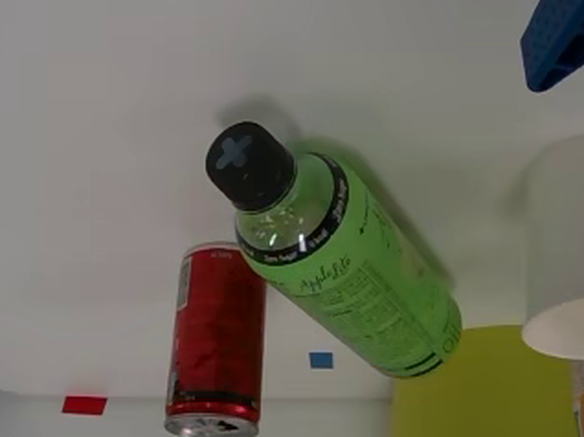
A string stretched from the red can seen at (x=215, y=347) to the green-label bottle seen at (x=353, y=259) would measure 4.2 inches.
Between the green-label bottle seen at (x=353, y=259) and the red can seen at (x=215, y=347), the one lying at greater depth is the red can.
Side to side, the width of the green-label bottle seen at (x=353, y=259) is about 2.5 inches.
